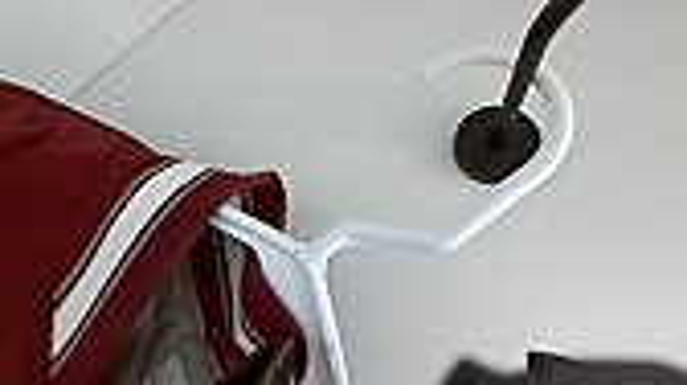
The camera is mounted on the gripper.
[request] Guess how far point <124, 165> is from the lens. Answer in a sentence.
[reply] In camera coordinates, point <124, 165> has a depth of 16.1 cm.
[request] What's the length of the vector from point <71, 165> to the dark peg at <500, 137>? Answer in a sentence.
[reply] The distance of point <71, 165> from the dark peg at <500, 137> is about 20.2 cm.
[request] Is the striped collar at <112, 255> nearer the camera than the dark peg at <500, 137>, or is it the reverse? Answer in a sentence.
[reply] Checking the striped collar at <112, 255> against the dark peg at <500, 137>, the one with less depth is the striped collar.
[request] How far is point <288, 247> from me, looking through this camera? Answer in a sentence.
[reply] Seen from the camera, point <288, 247> lies at a depth of 14.0 cm.
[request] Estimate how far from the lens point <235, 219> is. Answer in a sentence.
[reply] Point <235, 219> is at a depth of 14.7 cm.
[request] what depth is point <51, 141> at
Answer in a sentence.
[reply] From the look of it, point <51, 141> is 17.0 cm from the camera.
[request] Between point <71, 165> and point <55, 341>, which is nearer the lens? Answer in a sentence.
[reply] Of point <71, 165> and point <55, 341>, the one nearer the lens is point <55, 341>.
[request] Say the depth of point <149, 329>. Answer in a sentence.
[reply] Looking through the camera, point <149, 329> is about 17.3 cm away.
